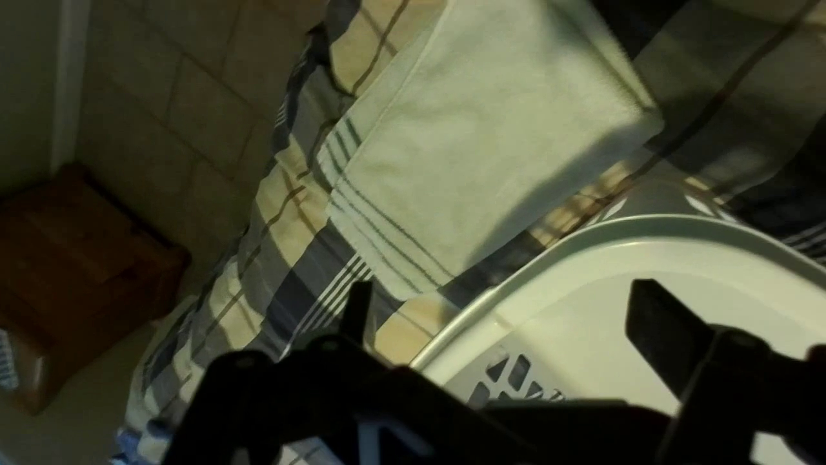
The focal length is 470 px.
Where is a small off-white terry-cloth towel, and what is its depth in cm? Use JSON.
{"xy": [506, 108], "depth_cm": 46.1}
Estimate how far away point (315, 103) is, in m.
0.64
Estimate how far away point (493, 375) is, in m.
0.57
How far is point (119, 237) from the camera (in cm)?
200.9
